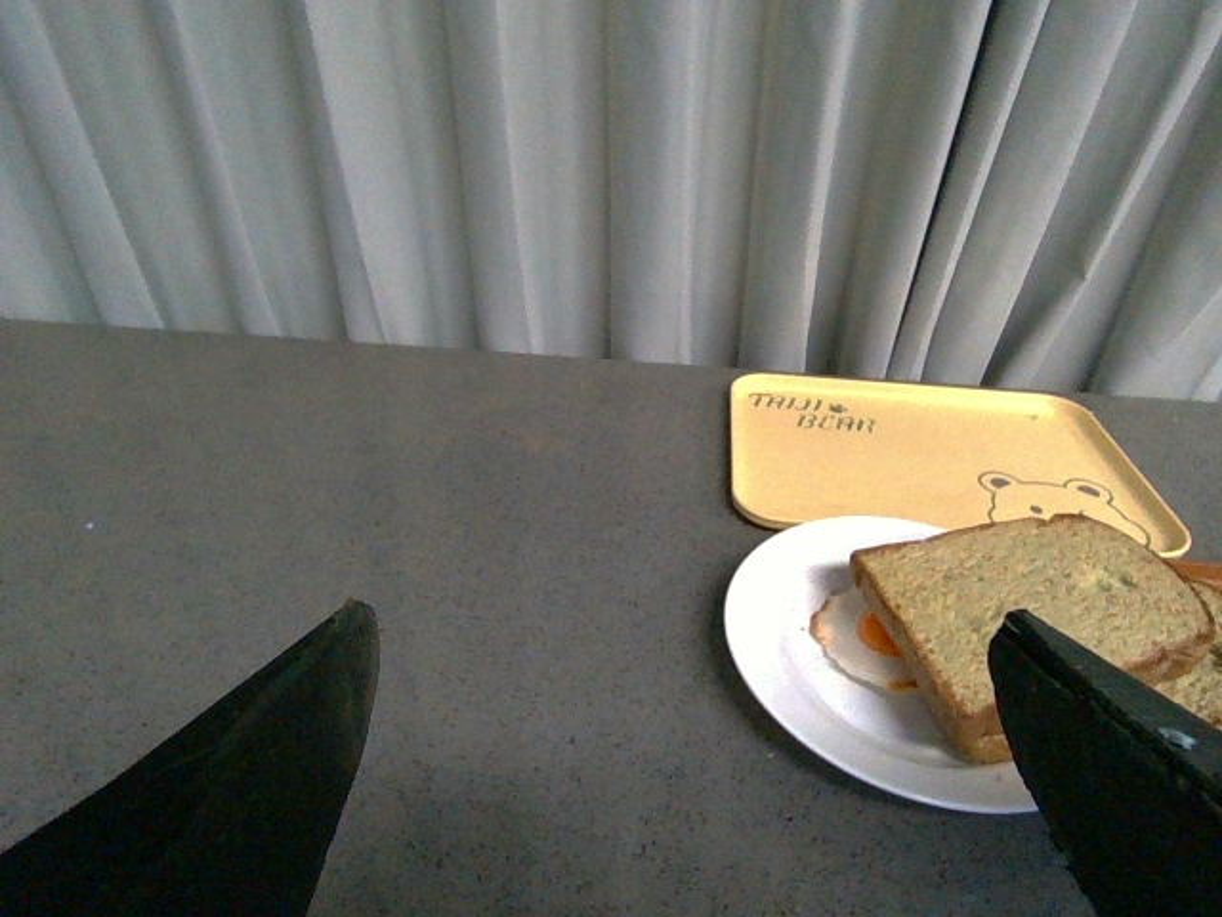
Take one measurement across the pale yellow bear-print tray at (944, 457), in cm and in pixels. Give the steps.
Actual size ≈ 30.7 cm
Edges: (731, 447), (1144, 478)
Size in the image = sqrt((1144 - 731)^2 + (478 - 447)^2) = 414 px
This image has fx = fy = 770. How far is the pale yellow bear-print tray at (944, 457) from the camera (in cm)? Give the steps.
Depth = focal length * actual size / size in the image = 770 * 30.7 / 414 = 57.1 cm
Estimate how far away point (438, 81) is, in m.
0.637
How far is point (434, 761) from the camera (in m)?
0.361
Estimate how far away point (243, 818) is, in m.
0.071
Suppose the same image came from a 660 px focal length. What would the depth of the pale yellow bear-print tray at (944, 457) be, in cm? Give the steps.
Depth = focal length * actual size / size in the image = 660 * 30.7 / 414 = 48.9 cm
